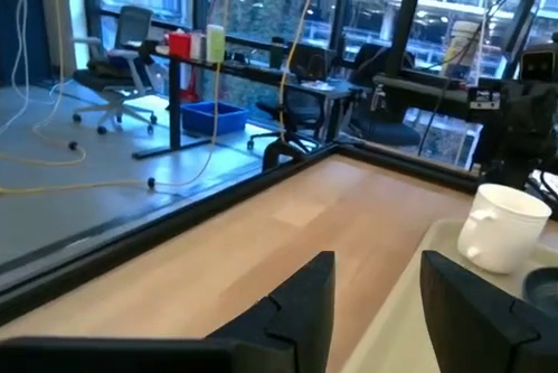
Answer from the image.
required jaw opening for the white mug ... 8.3cm
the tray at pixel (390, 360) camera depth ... 29.6cm
